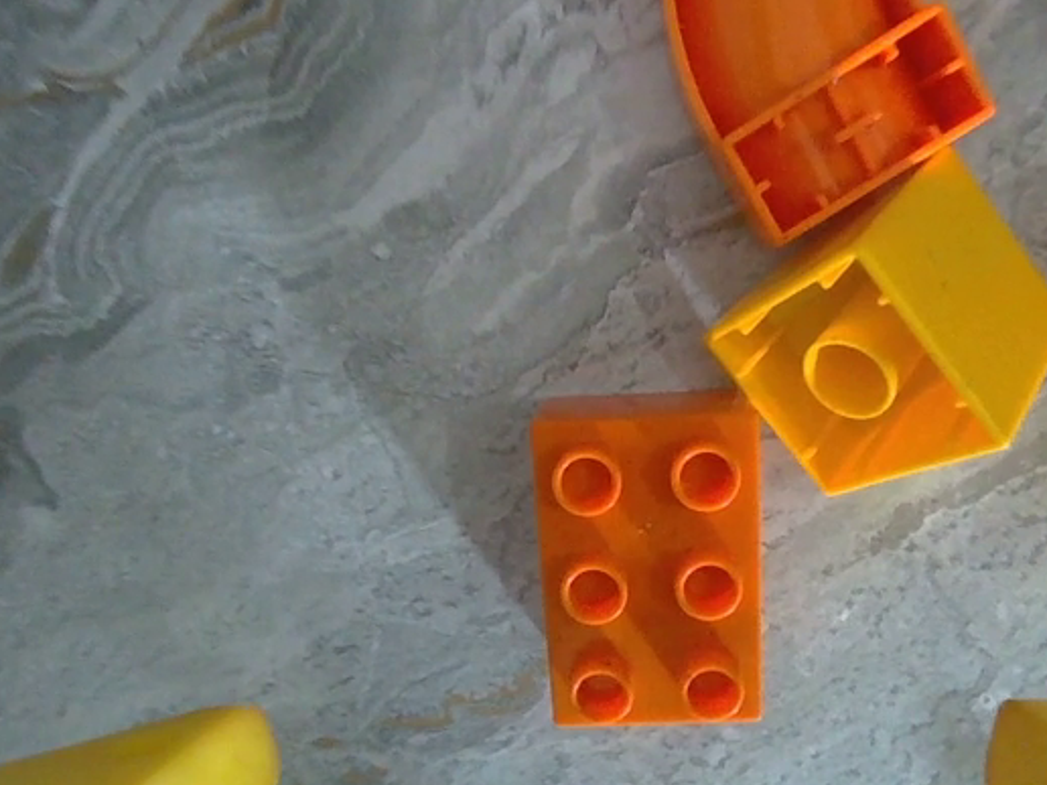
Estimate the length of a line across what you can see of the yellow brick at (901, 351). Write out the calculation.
Actual span: about 4.1 cm
Edges: (781, 440), (1029, 259)
Apparent span = sqrt((1029 - 781)^2 + (440 - 259)^2) = 307 px
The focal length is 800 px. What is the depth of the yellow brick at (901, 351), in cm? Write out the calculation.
Depth = focal length * actual span / apparent span = 800 * 4.1 / 307 = 10.7 cm
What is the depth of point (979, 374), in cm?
9.7
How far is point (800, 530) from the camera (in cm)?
13.2
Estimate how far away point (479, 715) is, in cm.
14.2
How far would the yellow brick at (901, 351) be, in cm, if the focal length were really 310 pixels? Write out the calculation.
Depth = focal length * actual span / apparent span = 310 * 4.1 / 307 = 4.1 cm
